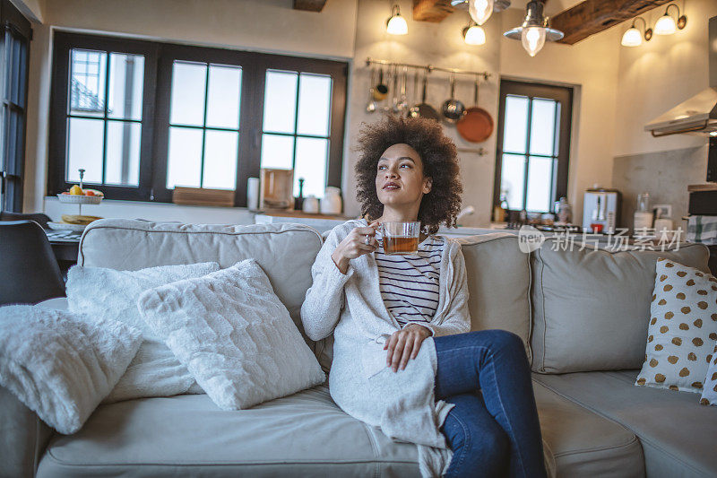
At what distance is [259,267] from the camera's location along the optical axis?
184 cm

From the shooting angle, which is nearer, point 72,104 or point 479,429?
point 479,429

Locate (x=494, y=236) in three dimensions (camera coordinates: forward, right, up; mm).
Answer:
(2121, 500, 10)

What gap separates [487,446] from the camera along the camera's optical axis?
1313 mm

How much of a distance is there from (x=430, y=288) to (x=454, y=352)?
0.32 meters

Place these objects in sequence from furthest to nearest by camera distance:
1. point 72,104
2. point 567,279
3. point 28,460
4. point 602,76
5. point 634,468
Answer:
point 602,76
point 72,104
point 567,279
point 634,468
point 28,460

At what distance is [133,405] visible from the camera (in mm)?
1415

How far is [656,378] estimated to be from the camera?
190 centimetres

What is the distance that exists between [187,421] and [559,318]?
133 centimetres

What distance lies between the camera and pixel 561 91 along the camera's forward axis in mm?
5043

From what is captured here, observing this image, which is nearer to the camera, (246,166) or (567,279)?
(567,279)

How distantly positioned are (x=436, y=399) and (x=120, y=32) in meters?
3.76

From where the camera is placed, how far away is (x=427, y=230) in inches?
83.7

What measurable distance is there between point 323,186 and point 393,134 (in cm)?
261

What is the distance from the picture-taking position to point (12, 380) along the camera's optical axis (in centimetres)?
115

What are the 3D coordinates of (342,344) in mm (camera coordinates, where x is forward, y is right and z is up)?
(1682, -46, -309)

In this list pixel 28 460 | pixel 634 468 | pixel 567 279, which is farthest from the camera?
pixel 567 279

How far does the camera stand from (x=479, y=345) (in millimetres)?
1448

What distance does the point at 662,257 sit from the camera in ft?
7.20

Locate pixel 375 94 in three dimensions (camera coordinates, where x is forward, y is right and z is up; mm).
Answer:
(4531, 130, 1135)

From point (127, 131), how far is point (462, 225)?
2.68 meters

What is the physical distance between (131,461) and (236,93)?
3.63 metres
